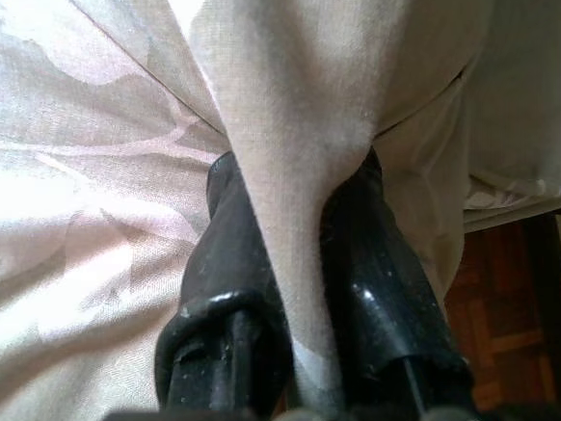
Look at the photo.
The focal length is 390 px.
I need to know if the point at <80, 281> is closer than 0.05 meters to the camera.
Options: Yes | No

No

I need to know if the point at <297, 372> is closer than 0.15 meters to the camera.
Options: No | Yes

Yes

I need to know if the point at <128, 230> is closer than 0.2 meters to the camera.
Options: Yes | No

Yes

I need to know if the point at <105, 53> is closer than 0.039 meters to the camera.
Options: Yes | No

No

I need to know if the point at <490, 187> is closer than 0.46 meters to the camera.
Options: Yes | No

Yes

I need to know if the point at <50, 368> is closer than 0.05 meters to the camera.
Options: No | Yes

No

